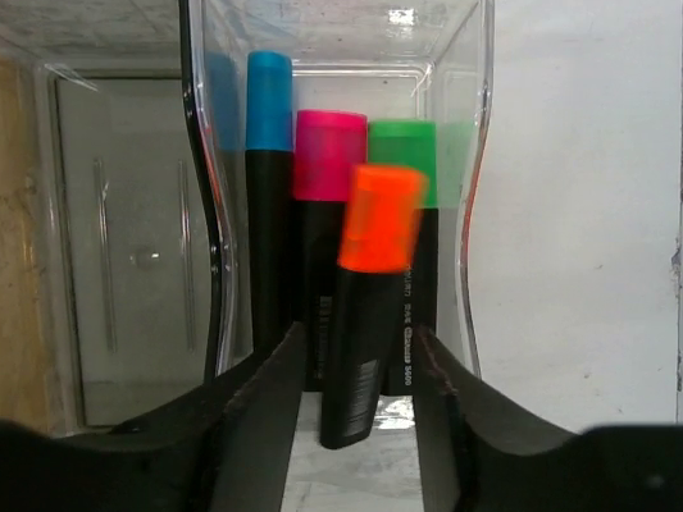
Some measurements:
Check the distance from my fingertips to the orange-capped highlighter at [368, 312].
2.8 centimeters
